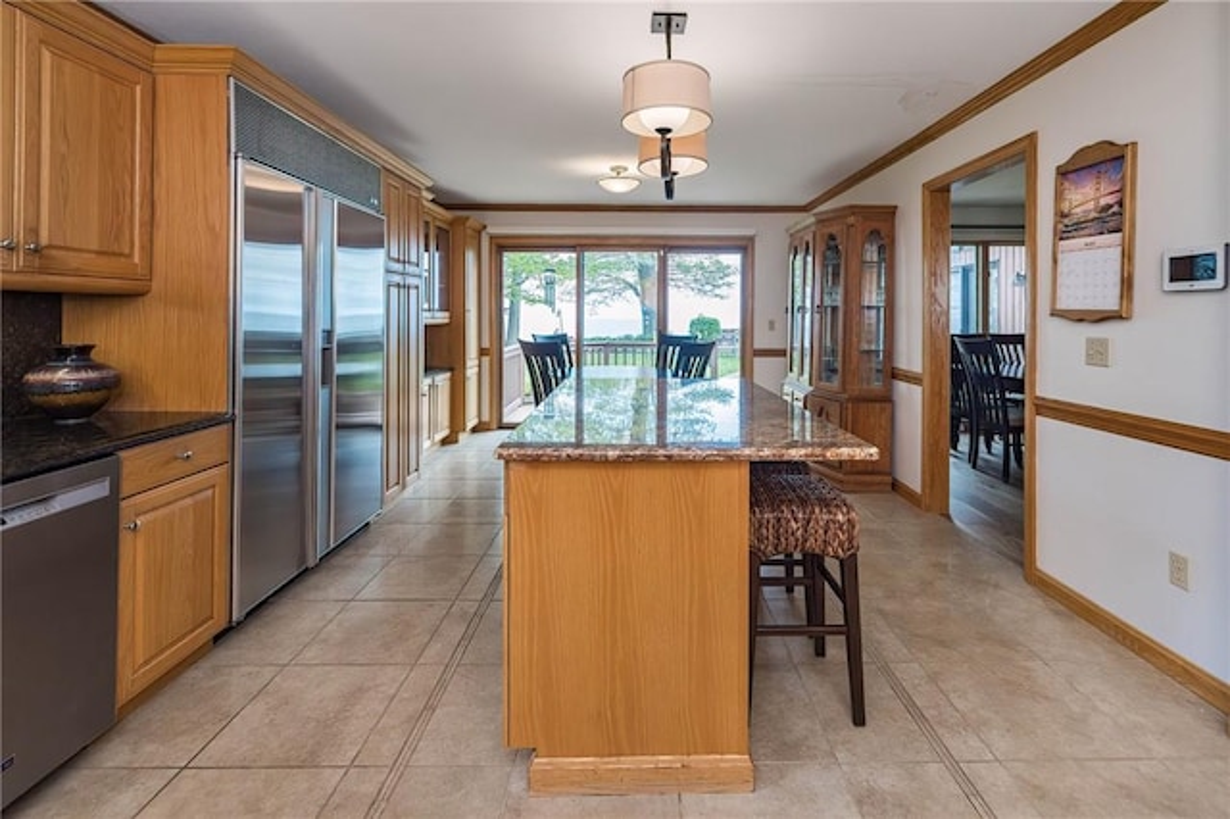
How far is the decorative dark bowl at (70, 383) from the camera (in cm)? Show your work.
Edge pixels: (30, 404), (95, 345)
Physical size ≈ 27.8 cm
Apparent size = √((95 - 30)² + (404 - 345)²) = 88 px
Focal length ≈ 700 px
Distance = focal length × physical size / apparent size = 700 × 27.8 / 88 = 221.1 cm
